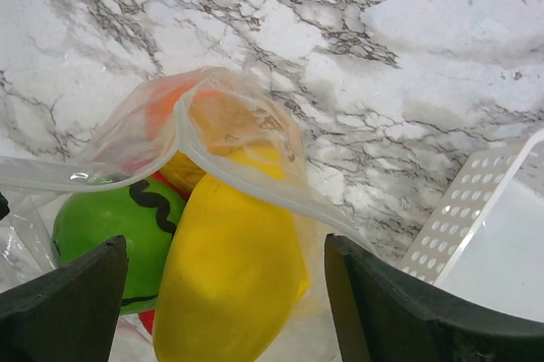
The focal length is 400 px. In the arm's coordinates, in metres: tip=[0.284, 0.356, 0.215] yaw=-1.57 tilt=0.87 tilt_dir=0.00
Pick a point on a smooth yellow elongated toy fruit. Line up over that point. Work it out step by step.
Smooth yellow elongated toy fruit: pixel (234, 275)
Where the gripper would land: (230, 239)
Gap right in the image ≈ 0.001 m
Gap up in the image ≈ -0.014 m
Image right, in the arm's axes = (cos(yaw), sin(yaw)) = (cos(-1.57), sin(-1.57)) = (0.001, -1.000)
Image up, in the arm's axes = (-sin(yaw), cos(yaw)) = (1.000, 0.001)
Move = gap right × image right + gap up × image up = 0.001 × (0.001, -1.000) + (-0.014) × (1.000, 0.001) = (-0.014, -0.001) m
New position = tip + move = (0.284, 0.356) + (-0.014, -0.001) = (0.270, 0.355) m
Length of the move = √((-0.014)² + (-0.001)²) = 0.014 m
Already lined up (within 0.02 m)? 0.014 < 0.02, so yes
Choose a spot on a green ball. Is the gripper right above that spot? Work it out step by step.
Green ball: pixel (143, 210)
Where the gripper would land: (230, 239)
Gap right in the image ≈ -0.046 m
Gap up in the image ≈ 0.012 m
Image right, in the arm's axes = (cos(yaw), sin(yaw)) = (cos(-1.57), sin(-1.57)) = (0.001, -1.000)
Image up, in the arm's axes = (-sin(yaw), cos(yaw)) = (1.000, 0.001)
Move = gap right × image right + gap up × image up = -0.046 × (0.001, -1.000) + 0.012 × (1.000, 0.001) = (0.012, 0.046) m
New position = tip + move = (0.284, 0.356) + (0.012, 0.046) = (0.296, 0.402) m
Length of the move = √(0.012² + 0.046²) = 0.048 m
Lined up (within 0.02 m)? 0.048 ≥ 0.02, so no
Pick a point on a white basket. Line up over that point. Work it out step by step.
White basket: pixel (489, 246)
Where the gripper would land: (230, 239)
Gap right in the image ≈ 0.217 m
Gap up in the image ≈ -0.030 m
Image right, in the arm's axes = (cos(yaw), sin(yaw)) = (cos(-1.57), sin(-1.57)) = (0.001, -1.000)
Image up, in the arm's axes = (-sin(yaw), cos(yaw)) = (1.000, 0.001)
Move = gap right × image right + gap up × image up = 0.217 × (0.001, -1.000) + (-0.030) × (1.000, 0.001) = (-0.030, -0.217) m
New position = tip + move = (0.284, 0.356) + (-0.030, -0.217) = (0.254, 0.139) m
Length of the move = √((-0.030)² + (-0.217)²) = 0.219 m
Already lined up (within 0.02 m)? 0.219 ≥ 0.02, so no
